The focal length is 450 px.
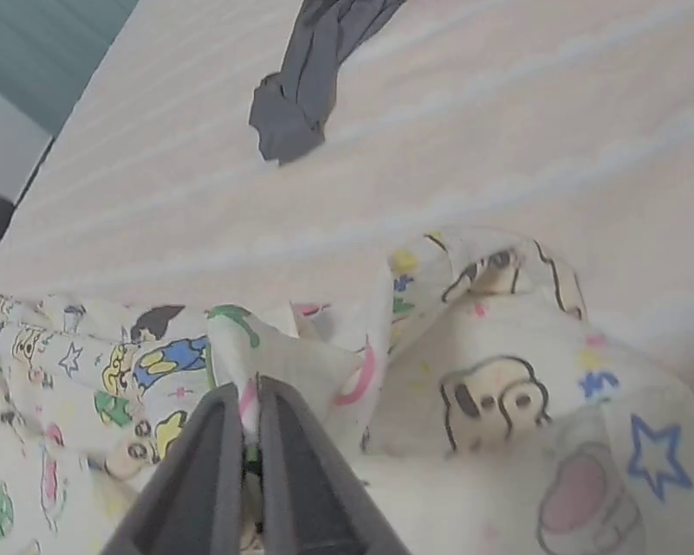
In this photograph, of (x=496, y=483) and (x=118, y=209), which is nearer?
(x=496, y=483)

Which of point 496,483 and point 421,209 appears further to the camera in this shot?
point 421,209

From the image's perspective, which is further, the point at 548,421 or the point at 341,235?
the point at 341,235

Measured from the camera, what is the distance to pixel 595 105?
20.5 cm

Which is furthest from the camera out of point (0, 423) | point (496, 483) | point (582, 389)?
point (0, 423)

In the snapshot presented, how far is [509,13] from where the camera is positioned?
0.846 ft

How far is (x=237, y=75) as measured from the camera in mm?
407

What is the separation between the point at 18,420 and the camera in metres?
0.288

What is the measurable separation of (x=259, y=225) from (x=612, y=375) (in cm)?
21.8

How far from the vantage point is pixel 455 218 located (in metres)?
0.222

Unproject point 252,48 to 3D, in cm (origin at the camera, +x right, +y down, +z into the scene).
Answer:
(-9.3, -23.7, 42.0)

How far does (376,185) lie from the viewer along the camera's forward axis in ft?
0.843

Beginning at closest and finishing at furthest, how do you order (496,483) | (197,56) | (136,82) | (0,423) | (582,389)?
(582,389), (496,483), (0,423), (197,56), (136,82)

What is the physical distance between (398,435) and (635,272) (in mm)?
108

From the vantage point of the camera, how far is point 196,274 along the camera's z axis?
0.297 m

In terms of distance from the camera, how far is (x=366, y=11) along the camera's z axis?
32.9cm

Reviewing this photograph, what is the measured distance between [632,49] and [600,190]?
86 millimetres

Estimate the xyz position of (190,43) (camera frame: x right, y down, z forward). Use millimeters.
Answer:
(-211, -321, 536)

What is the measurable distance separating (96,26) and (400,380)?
1.948 m

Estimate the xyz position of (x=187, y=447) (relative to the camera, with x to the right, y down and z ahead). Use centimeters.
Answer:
(-2.6, 3.0, 7.4)

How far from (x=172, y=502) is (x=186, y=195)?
12.70 inches

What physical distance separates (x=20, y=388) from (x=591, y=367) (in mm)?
386

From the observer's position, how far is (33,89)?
1.680m
